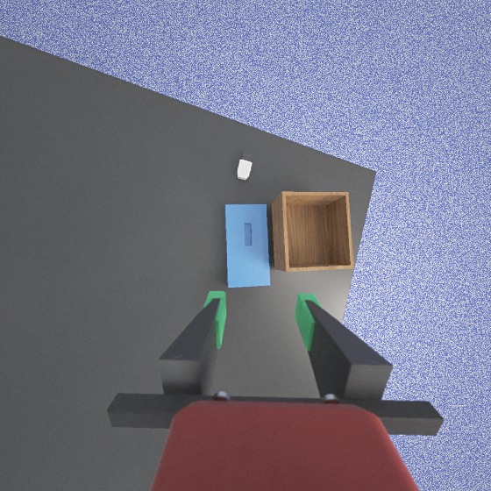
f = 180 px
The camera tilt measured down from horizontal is 82°.
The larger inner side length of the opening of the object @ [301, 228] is 80 mm.
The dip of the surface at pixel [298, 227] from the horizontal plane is 0°.
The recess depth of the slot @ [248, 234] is 5 mm.
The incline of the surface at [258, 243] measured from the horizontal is 0°.
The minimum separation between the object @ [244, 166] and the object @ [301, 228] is 47 mm.
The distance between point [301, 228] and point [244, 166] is 111 mm.
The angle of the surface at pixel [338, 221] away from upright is 0°.
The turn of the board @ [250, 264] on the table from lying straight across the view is 88°.
